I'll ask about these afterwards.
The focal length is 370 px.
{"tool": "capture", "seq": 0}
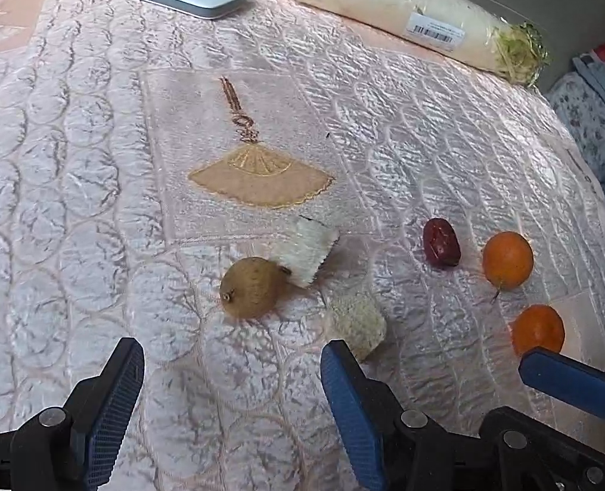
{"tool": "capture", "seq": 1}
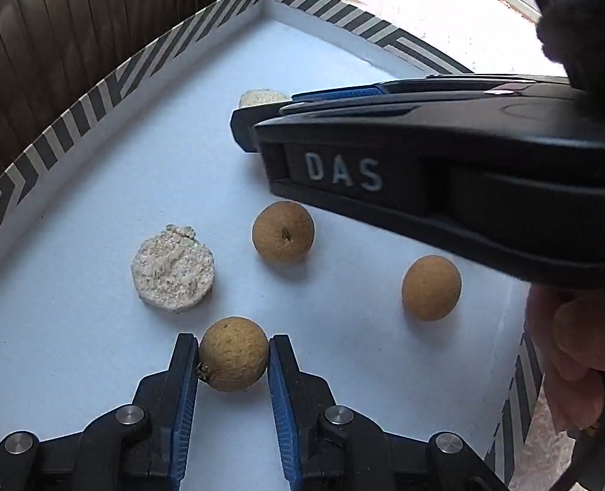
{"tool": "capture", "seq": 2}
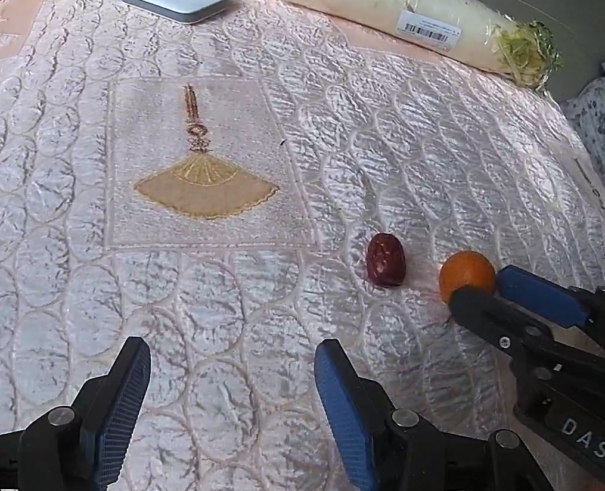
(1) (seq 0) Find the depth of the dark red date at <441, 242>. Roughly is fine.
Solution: 185 millimeters
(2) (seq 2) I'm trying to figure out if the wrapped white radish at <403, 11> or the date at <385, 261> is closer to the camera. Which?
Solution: the date
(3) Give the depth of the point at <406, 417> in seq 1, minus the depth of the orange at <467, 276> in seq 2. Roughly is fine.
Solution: -36 millimeters
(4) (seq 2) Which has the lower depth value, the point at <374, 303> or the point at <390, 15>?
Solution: the point at <374, 303>
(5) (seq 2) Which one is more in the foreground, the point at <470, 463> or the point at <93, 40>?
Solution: the point at <470, 463>
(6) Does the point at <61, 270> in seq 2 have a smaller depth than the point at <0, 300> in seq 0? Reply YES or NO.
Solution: NO
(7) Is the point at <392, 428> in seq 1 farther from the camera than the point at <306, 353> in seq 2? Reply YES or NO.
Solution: NO
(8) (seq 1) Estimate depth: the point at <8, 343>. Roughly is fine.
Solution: 109 millimeters
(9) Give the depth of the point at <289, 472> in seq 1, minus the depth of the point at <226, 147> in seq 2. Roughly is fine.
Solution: -134 millimeters
